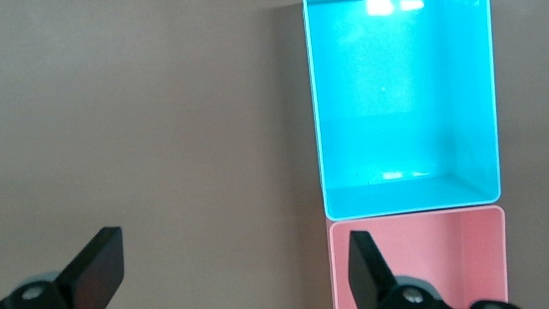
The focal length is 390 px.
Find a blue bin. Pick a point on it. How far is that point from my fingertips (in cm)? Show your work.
Where the fingertips would meet: pixel (239, 238), depth ≈ 16.4 cm
Blue bin: pixel (400, 41), depth ≈ 60.6 cm
Ahead = object depth − fingertip depth = 60.6 − 16.4 = 44.2 cm
Right of the fingertips ≈ 22.4 cm
Down from the fingertips ≈ -14.9 cm
Straight-line distance = √(ahead² + right² + down²) = √(44.2² + 22.4² + (-14.9)²) = 51.7 cm
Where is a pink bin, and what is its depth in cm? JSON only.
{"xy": [451, 248], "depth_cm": 63.0}
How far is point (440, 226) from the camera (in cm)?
62.7
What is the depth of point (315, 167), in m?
0.621
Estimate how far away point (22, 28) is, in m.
0.604
